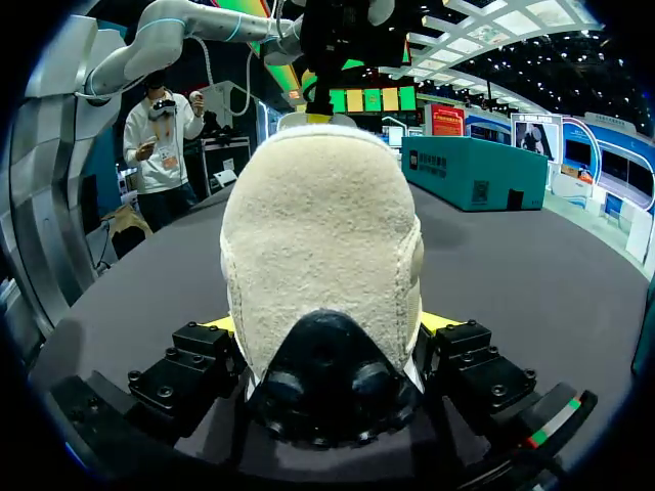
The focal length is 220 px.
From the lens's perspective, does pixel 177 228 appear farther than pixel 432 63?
No

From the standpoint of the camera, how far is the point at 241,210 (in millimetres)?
61

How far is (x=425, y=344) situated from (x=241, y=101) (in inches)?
216.43

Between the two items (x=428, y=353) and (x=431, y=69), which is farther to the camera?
(x=431, y=69)

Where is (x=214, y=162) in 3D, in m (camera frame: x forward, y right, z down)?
(1.859, -1.173, -0.732)

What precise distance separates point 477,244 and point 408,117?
21.892 feet

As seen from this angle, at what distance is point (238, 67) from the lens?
3.780 meters

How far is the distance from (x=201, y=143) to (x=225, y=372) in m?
2.126

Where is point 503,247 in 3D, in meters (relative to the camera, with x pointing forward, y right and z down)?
(0.223, 0.227, 0.016)

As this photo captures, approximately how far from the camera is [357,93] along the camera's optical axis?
219.23 inches

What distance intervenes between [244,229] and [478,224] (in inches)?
13.84

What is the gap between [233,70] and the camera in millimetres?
3693

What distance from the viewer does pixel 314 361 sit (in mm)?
49

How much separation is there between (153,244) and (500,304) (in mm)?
484

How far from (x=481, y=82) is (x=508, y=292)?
8.098 meters

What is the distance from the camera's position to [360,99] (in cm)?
562.7

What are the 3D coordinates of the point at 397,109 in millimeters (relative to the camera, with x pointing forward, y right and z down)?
(5392, 1921, -3666)

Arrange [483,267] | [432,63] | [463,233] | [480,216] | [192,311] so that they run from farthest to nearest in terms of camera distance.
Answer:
[432,63] > [480,216] > [463,233] > [483,267] > [192,311]

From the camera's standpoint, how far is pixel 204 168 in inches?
68.27

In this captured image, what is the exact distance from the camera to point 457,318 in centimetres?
13.5

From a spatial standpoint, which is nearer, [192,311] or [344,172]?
[344,172]

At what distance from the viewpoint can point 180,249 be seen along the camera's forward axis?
269 mm

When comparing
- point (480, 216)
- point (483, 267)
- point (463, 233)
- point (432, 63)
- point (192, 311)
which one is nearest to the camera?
point (192, 311)
